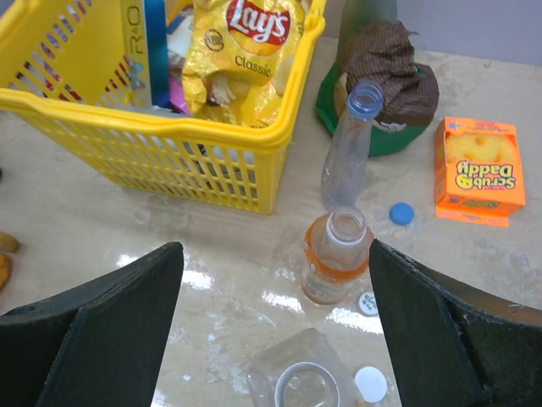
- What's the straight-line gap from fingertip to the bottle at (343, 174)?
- Around 261 mm.
